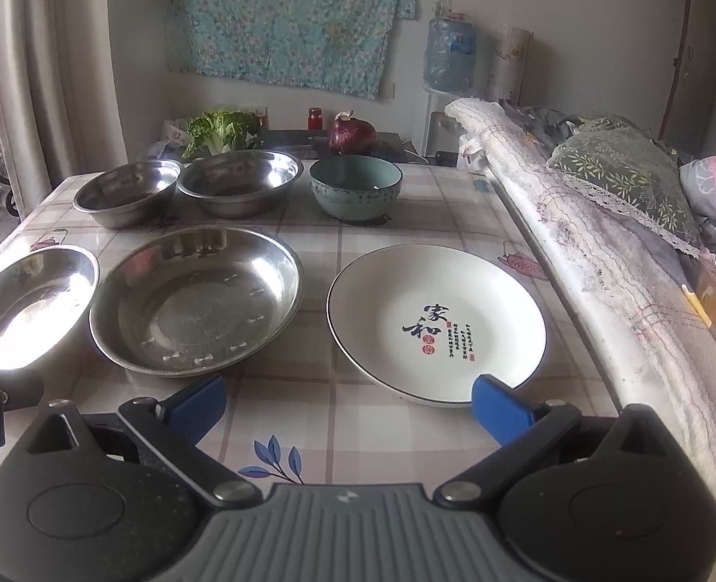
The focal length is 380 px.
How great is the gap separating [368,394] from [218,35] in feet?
6.96

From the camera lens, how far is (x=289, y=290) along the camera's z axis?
32.4cm

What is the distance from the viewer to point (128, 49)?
4.298ft

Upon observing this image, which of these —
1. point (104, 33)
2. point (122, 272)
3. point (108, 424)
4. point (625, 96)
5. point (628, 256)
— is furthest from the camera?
point (625, 96)

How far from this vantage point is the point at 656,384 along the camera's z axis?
250 mm

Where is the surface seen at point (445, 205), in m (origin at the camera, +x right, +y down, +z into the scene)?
(0.121, -0.118, 0.514)

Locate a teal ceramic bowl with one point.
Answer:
(356, 186)

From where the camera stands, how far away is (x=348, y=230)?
1.470ft

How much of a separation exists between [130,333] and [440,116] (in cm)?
187.3

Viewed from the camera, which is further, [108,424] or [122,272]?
[122,272]

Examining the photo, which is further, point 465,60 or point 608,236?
point 465,60

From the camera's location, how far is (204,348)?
29.8 centimetres

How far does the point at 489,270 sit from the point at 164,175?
446 millimetres

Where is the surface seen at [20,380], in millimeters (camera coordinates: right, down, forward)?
(-281, 76, 223)

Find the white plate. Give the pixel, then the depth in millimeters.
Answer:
(438, 324), 325 millimeters

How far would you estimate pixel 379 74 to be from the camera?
1.85 meters

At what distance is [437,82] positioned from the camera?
171.0 centimetres

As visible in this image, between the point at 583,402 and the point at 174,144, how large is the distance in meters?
2.03

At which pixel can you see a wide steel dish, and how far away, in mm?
(198, 297), 341 mm

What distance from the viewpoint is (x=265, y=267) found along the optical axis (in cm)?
36.1

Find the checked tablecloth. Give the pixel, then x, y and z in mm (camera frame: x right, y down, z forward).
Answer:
(372, 443), at (10, 103, 246)
